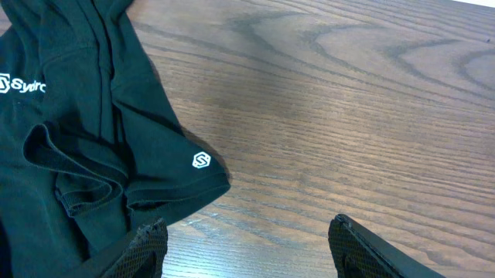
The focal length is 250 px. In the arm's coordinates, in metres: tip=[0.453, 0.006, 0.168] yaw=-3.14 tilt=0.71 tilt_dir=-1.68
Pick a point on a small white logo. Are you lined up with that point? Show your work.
Small white logo: pixel (202, 159)
Where the gripper would land if lowered vertically: (231, 212)
Offset right in the image ≈ -0.031 m
Offset up in the image ≈ 0.052 m
Image right, in the arm's axes = (cos(yaw), sin(yaw)) = (cos(-3.14), sin(-3.14)) = (-1.000, -0.002)
Image up, in the arm's axes = (-sin(yaw), cos(yaw)) = (0.002, -1.000)
Move = offset right × image right + offset up × image up = -0.031 × (-1.000, -0.002) + 0.052 × (0.002, -1.000) = (0.031, -0.052) m
Goal = tip + move = (0.453, 0.006) + (0.031, -0.052) = (0.484, -0.046) m
Length of the move = √(0.031² + (-0.052)²) = 0.061 m
Lined up (within 0.02 m)? 0.061 ≥ 0.02, so no
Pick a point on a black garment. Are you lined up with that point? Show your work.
Black garment: pixel (104, 168)
Where the gripper would land if lowered vertically: (231, 212)
Offset right in the image ≈ -0.118 m
Offset up in the image ≈ 0.038 m
Image right, in the arm's axes = (cos(yaw), sin(yaw)) = (cos(-3.14), sin(-3.14)) = (-1.000, -0.002)
Image up, in the arm's axes = (-sin(yaw), cos(yaw)) = (0.002, -1.000)
Move = offset right × image right + offset up × image up = -0.118 × (-1.000, -0.002) + 0.038 × (0.002, -1.000) = (0.118, -0.038) m
Goal = tip + move = (0.453, 0.006) + (0.118, -0.038) = (0.571, -0.032) m
Length of the move = √(0.118² + (-0.038)²) = 0.124 m
Lined up (within 0.02 m)? 0.124 ≥ 0.02, so no
